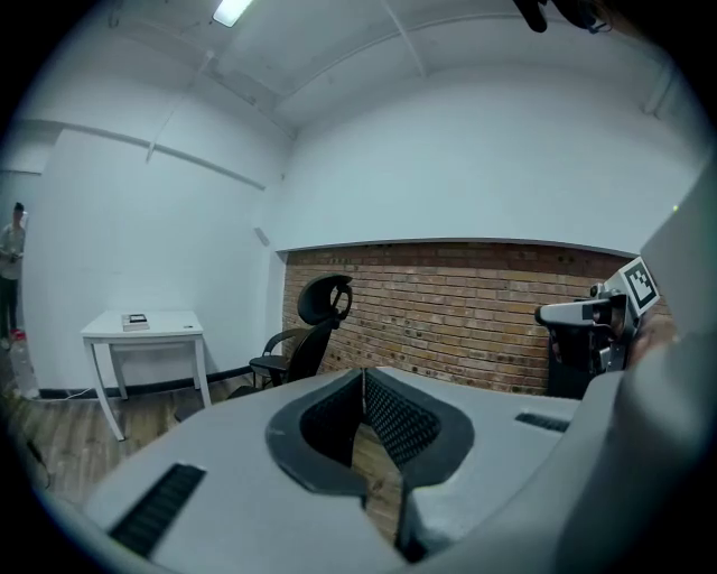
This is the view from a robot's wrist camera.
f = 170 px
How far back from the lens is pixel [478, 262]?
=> 886 mm, roughly.
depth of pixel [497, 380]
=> That's 770 mm.
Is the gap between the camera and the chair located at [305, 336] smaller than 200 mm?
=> no
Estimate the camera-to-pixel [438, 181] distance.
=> Its depth is about 910 mm.
